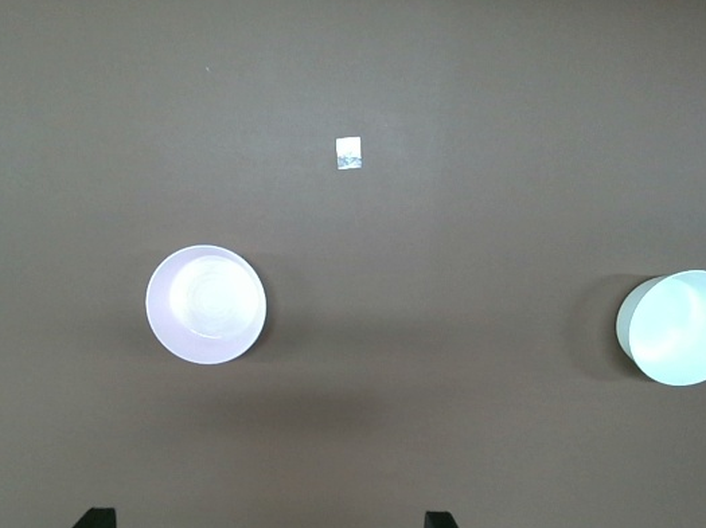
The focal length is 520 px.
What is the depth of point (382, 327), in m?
0.560
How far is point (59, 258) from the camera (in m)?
0.547
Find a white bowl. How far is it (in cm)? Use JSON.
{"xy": [203, 292], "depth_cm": 55.1}
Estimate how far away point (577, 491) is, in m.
0.598
